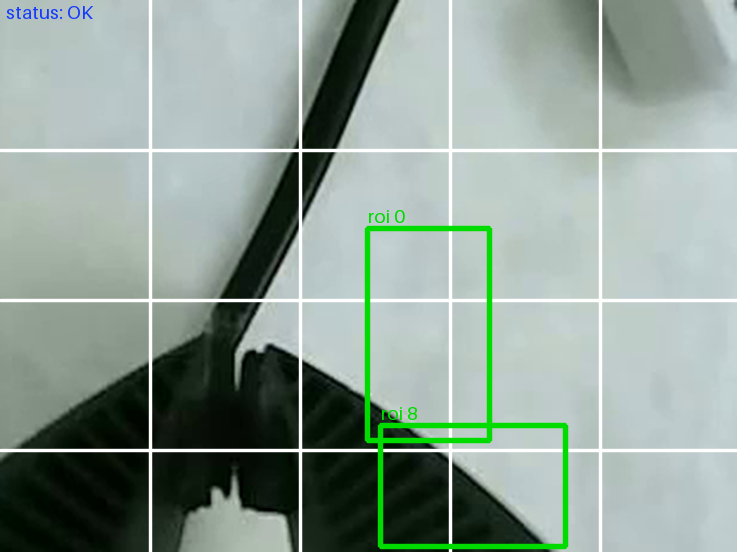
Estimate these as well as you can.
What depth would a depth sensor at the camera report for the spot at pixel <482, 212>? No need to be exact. approx. 145 mm
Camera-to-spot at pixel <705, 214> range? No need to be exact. approx. 150 mm
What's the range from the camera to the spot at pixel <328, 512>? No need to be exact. approx. 101 mm
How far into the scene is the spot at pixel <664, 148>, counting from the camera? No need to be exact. approx. 149 mm
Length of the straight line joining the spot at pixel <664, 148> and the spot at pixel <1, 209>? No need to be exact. approx. 88 mm
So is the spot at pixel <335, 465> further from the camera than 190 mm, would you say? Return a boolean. false
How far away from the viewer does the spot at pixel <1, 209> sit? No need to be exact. approx. 133 mm
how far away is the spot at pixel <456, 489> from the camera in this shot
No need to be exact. approx. 104 mm
